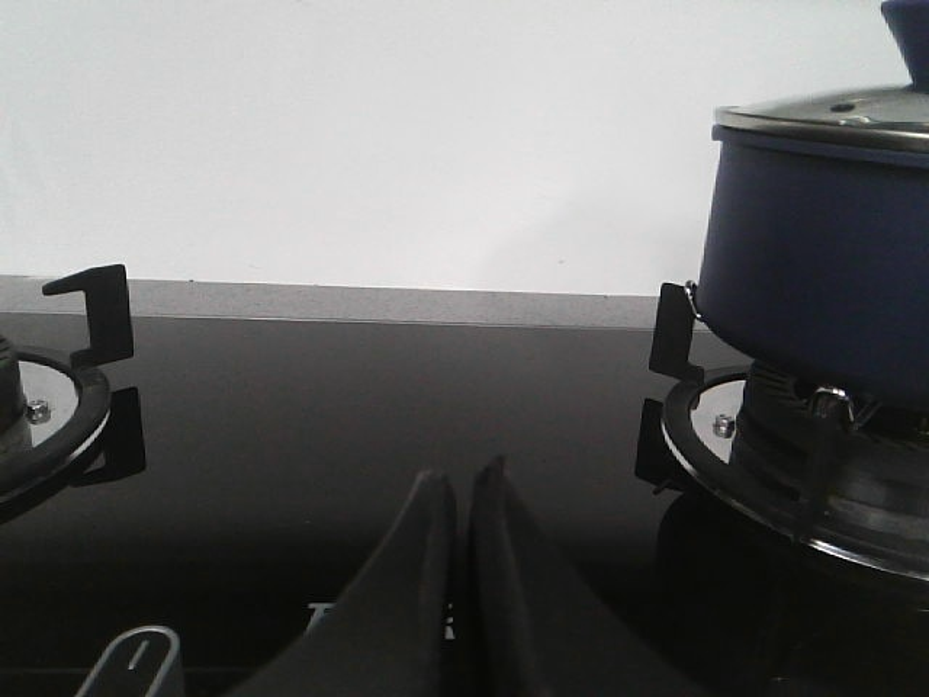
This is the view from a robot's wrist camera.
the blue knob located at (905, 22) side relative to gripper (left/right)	right
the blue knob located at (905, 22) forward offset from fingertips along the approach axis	19.0 cm
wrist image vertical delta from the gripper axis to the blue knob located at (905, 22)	up by 8.1 cm
